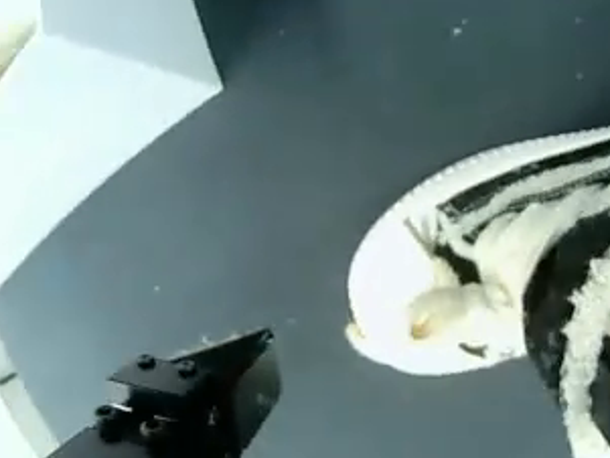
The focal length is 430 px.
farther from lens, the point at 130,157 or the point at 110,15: The point at 130,157
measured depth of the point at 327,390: 0.260 metres
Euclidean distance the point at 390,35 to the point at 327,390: 0.215 metres
